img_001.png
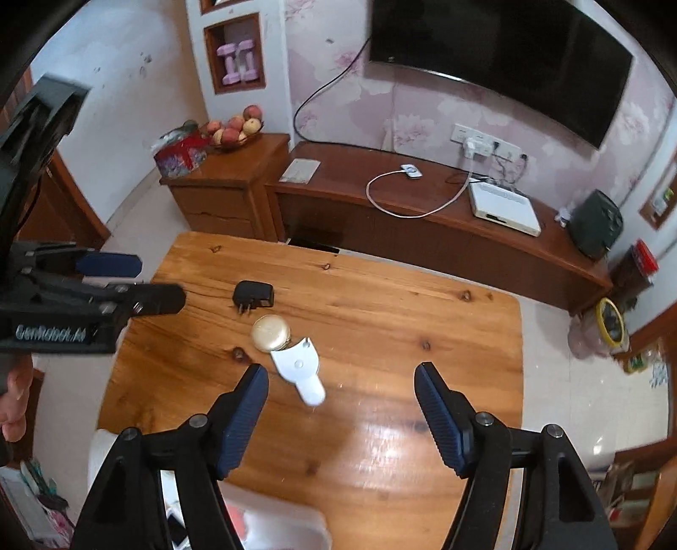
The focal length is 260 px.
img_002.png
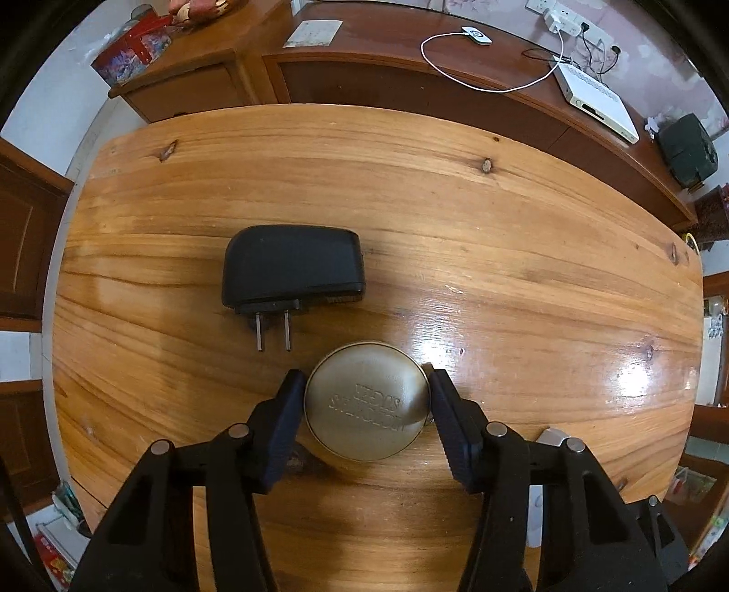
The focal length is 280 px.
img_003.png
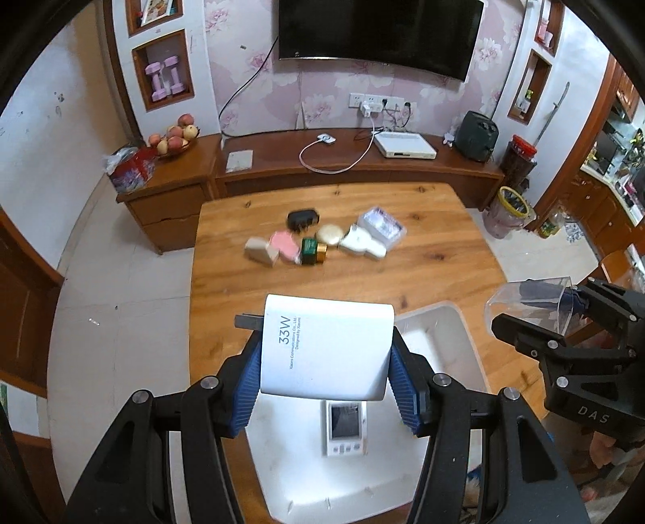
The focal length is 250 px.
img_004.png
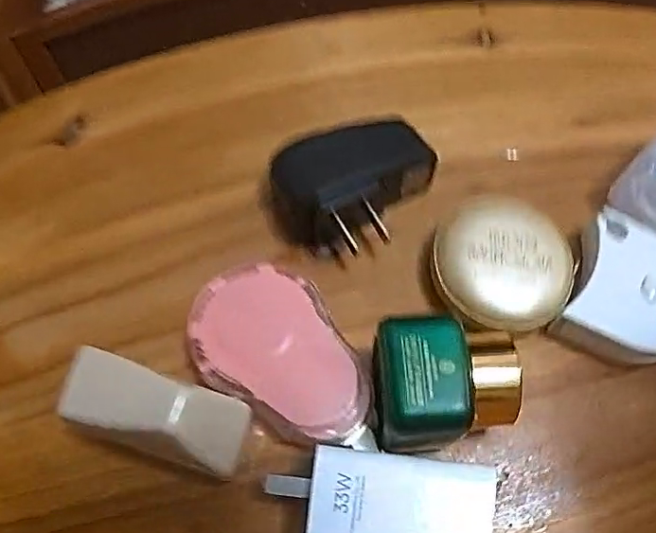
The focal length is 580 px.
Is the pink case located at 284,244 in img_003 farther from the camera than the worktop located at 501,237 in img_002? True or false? True
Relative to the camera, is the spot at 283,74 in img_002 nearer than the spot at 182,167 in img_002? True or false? False
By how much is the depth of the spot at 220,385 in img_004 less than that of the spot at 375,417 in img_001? 4 in
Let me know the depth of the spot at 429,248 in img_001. 41 in
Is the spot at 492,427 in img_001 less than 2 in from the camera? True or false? False
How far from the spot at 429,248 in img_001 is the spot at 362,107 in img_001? 27 in
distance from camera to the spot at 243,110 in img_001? 35 in
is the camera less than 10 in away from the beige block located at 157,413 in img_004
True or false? True
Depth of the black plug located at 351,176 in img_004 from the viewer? 8 in
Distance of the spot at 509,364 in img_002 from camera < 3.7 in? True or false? False
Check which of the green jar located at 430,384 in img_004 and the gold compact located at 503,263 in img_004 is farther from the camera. The gold compact
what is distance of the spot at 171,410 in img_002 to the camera 5 in
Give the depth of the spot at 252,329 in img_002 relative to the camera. 5 in
